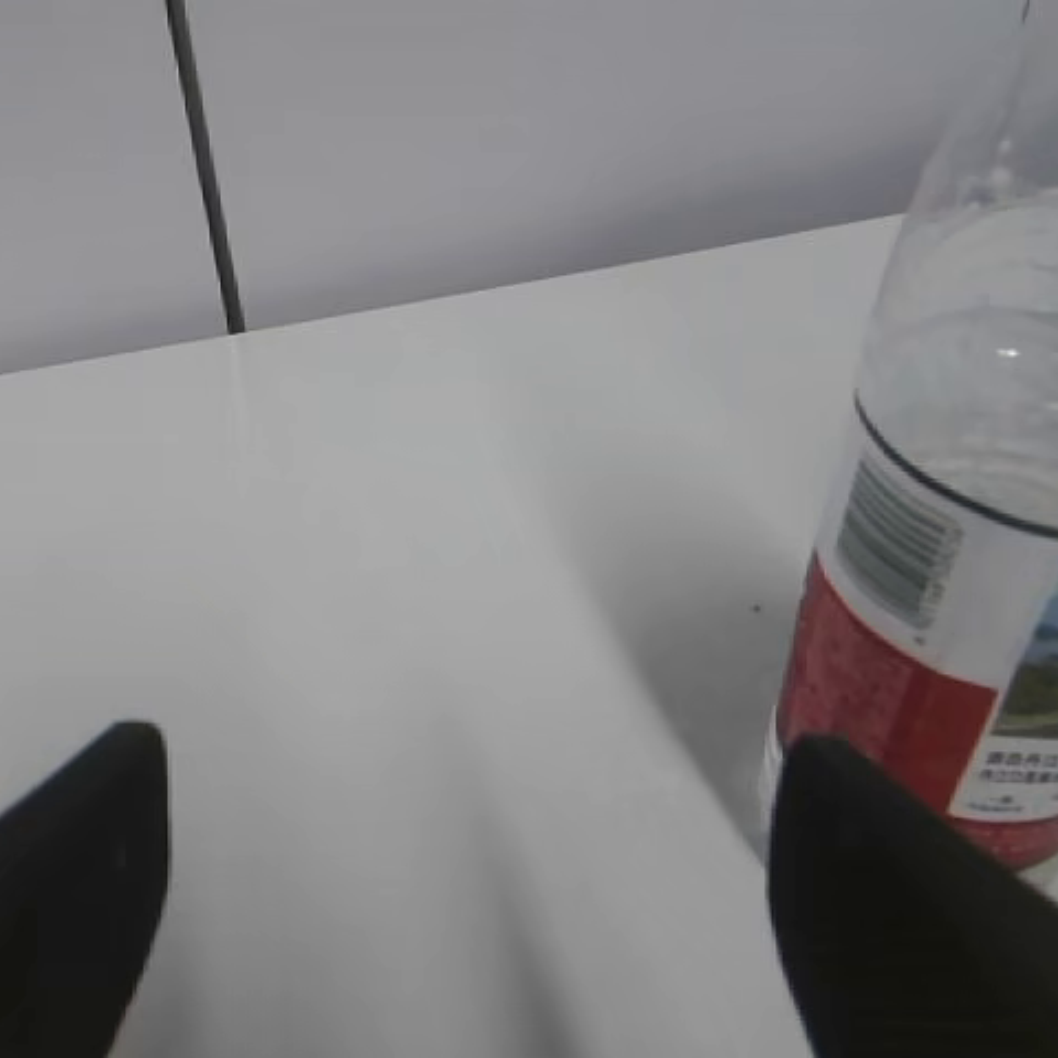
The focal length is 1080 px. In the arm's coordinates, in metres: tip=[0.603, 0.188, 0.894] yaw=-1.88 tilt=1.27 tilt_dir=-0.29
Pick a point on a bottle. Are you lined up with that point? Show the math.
Bottle: at (981, 633)
Spot straight below the gripper: below the picture
Offset right in the picture ≈ 0.076 m
Offset up in the picture ≈ 0.047 m
Picture right, in the arm's axes = (cos(yaw), sin(yaw)) = (cos(-1.88), sin(-1.88)) = (-0.304, -0.953)
Picture up, in the arm's axes = (-sin(yaw), cos(yaw)) = (0.953, -0.304)
Move = offset right · picture right + offset up · picture up = 0.076 · (-0.304, -0.953) + 0.047 · (0.953, -0.304) = (0.022, -0.087) m
Goal = tip + move = (0.603, 0.188) + (0.022, -0.087) = (0.625, 0.101) m
Length of the move = √(0.022² + (-0.087)²) = 0.090 m
Lined up (within 0.02 m)? 0.090 ≥ 0.02, so no
